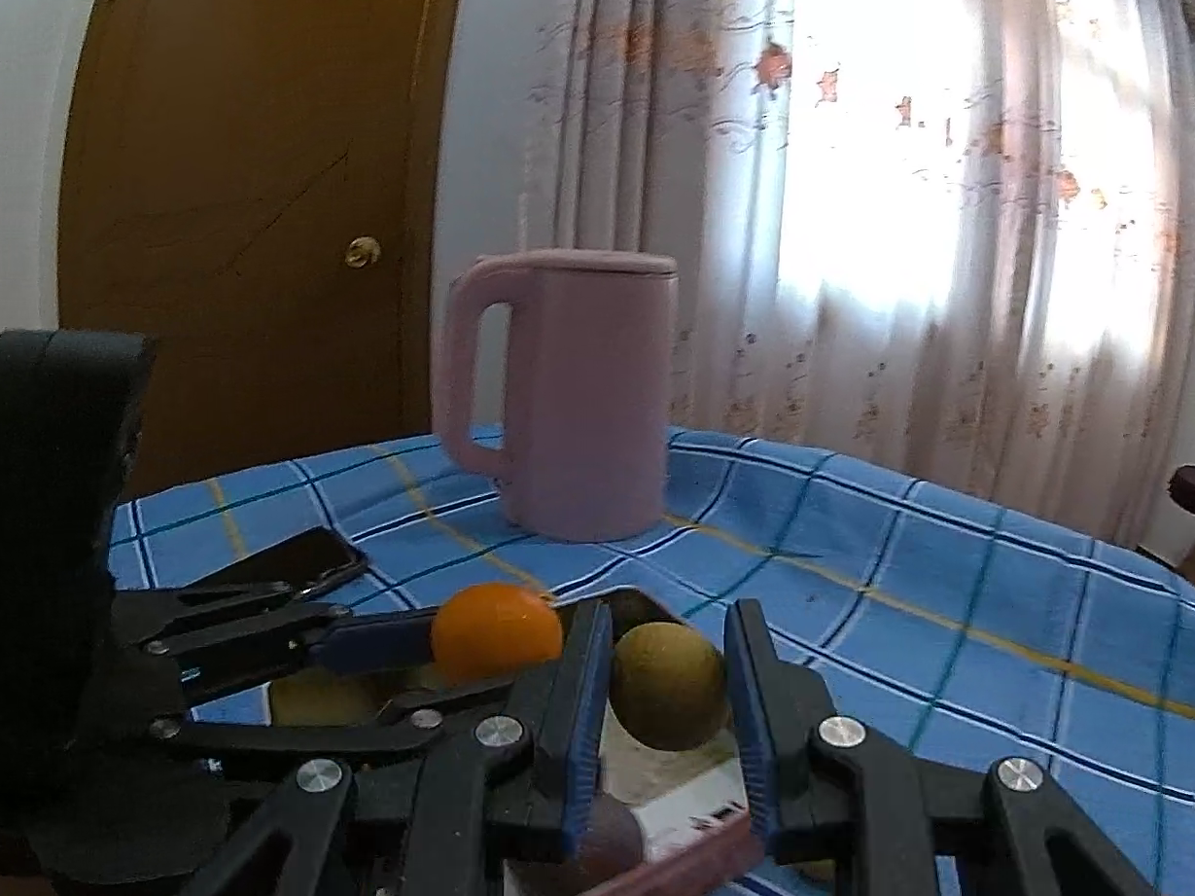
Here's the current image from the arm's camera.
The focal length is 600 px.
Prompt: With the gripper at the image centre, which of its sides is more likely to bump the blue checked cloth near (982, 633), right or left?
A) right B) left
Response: A

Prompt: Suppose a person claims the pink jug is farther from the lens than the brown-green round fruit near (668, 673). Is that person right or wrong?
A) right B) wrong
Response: A

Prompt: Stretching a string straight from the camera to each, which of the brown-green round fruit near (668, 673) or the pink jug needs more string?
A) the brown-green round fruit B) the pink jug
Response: B

